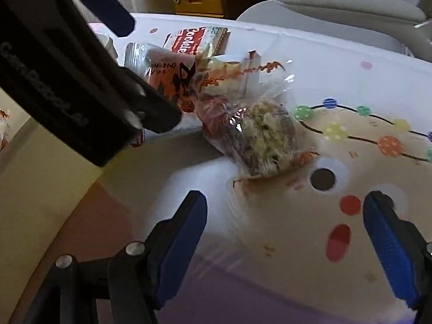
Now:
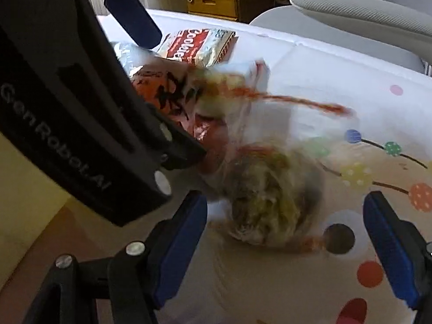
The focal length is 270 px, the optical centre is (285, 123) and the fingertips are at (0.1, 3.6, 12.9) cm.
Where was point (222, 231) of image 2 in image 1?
[230, 182]
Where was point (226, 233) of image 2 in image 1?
[234, 181]
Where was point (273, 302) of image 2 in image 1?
[275, 231]
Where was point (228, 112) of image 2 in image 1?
[229, 90]
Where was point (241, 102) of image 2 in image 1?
[239, 82]
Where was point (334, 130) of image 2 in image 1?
[314, 99]
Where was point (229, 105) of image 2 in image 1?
[230, 85]
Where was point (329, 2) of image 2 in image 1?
out of view
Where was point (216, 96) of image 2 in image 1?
[219, 79]
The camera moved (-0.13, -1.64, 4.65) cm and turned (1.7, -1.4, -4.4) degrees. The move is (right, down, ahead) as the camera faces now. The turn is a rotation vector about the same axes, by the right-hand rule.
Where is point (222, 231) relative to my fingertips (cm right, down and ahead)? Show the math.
In image 1: (230, 182)
Lens distortion: too large to triangulate
Estimated depth ≈ 13.7 cm
Right of the camera ≈ -3.4 cm
Down from the camera ≈ 5.9 cm
Offset = (right, down, depth) - fingertips = (-3.4, 5.9, 13.7) - (0.1, 3.6, 12.9) = (-3.5, 2.3, 0.8) cm
Between the fingers? no
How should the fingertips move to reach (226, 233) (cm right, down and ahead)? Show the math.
In image 1: (234, 181)
Lens distortion: too large to triangulate
Estimated depth ≈ 13.6 cm
Right of the camera ≈ -3.2 cm
Down from the camera ≈ 6.0 cm
Offset = (right, down, depth) - fingertips = (-3.2, 6.0, 13.6) - (0.1, 3.6, 12.9) = (-3.3, 2.4, 0.7) cm
Between the fingers? no
